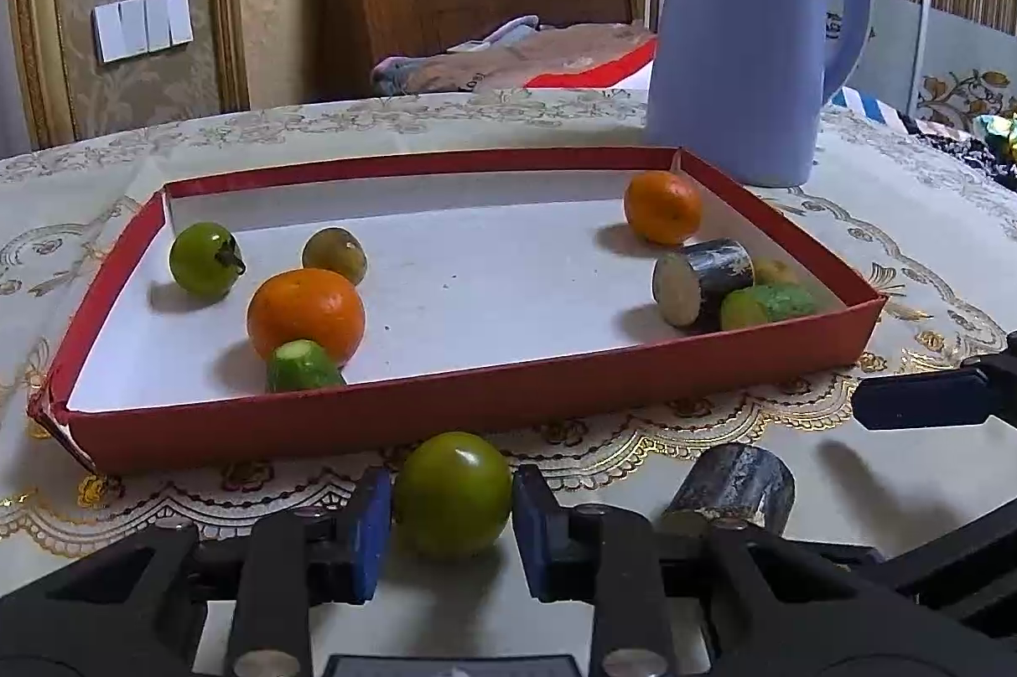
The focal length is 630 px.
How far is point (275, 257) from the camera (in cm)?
31.1
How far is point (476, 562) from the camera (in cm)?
16.4
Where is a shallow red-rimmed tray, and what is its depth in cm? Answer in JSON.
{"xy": [511, 308], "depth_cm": 27.3}
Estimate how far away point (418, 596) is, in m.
0.156
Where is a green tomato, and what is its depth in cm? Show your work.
Location: (450, 493)
Endpoints: (451, 432), (451, 559)
Apparent size = 559 − 432 = 127 px
Physical size ≈ 3.2 cm
Depth = focal length × physical size / apparent size = 630 × 3.2 / 127 = 15.9 cm
